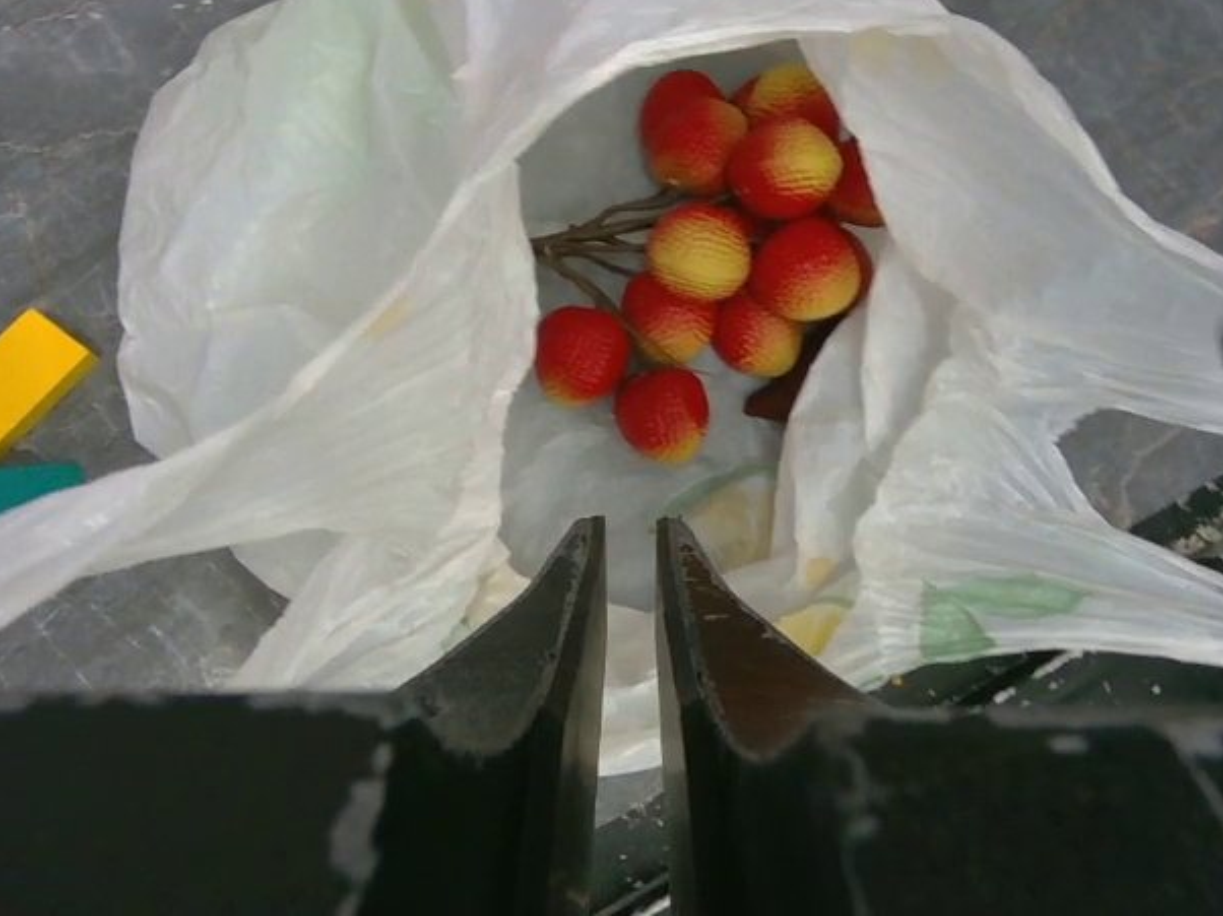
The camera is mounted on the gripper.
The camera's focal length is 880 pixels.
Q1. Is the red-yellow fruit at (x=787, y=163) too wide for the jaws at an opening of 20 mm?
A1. Yes

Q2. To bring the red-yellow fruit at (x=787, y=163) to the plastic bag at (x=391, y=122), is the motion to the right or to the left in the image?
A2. Left

